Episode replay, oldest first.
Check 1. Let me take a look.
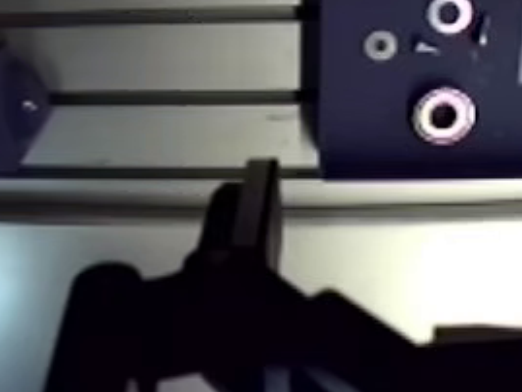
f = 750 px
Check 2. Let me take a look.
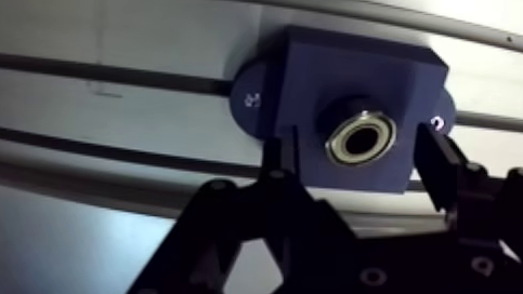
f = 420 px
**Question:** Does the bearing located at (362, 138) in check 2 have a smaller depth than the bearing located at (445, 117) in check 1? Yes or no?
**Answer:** yes

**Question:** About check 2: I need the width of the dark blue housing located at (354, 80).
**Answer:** 7.6cm

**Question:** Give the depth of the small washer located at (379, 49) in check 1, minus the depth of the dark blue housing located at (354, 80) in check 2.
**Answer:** 23.4cm

